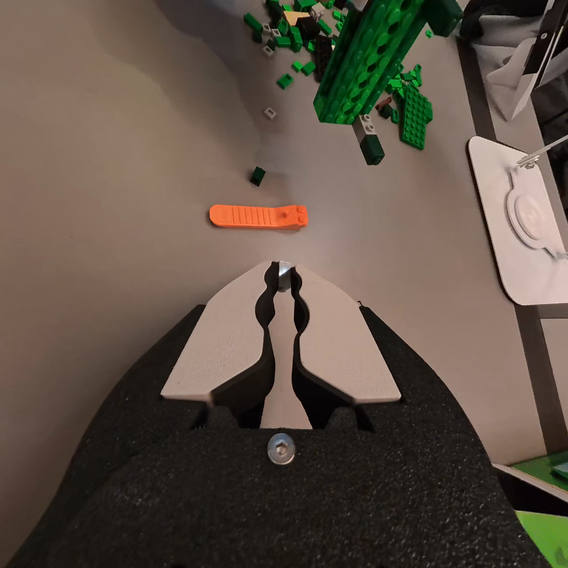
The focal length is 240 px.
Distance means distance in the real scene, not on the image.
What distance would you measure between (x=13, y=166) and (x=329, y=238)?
204 mm

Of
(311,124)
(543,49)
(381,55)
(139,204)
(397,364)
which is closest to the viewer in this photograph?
(397,364)

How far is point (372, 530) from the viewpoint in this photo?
4.0 centimetres

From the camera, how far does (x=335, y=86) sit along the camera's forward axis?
13.2 cm

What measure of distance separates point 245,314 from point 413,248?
0.210m

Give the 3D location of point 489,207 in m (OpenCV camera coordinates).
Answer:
(0.255, -0.095, 0.295)

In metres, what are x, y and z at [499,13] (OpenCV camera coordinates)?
(0.305, -0.383, 0.337)

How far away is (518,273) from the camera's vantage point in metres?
0.288

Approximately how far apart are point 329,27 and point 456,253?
0.905ft

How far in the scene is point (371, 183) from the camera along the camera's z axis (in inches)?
9.22

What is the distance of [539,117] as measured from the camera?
2.192m

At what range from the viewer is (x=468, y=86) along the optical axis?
0.346 meters

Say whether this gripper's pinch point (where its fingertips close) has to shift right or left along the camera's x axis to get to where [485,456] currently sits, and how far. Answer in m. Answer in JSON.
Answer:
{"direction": "right", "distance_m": 0.044}

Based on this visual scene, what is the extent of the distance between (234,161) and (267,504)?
0.198 metres

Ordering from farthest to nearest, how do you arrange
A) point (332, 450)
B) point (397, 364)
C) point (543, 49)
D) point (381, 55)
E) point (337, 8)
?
point (543, 49) → point (337, 8) → point (381, 55) → point (397, 364) → point (332, 450)

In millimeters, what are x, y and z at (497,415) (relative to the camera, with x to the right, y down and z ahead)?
(206, 127, 230)

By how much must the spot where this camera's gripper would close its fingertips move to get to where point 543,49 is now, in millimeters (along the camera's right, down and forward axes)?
(334, -293, 164)

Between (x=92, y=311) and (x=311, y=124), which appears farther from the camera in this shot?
(x=311, y=124)

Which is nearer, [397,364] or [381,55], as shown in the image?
[397,364]

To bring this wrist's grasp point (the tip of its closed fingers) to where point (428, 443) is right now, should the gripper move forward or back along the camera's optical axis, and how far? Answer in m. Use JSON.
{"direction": "back", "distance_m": 0.089}

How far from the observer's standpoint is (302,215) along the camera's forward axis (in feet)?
0.606

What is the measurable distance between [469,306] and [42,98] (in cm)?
38.1

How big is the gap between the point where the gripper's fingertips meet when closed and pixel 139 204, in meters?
0.102

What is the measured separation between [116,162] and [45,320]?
103 mm

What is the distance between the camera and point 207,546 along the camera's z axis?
0.038m

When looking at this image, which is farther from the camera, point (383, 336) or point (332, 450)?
point (383, 336)

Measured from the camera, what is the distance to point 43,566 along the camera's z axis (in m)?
0.037
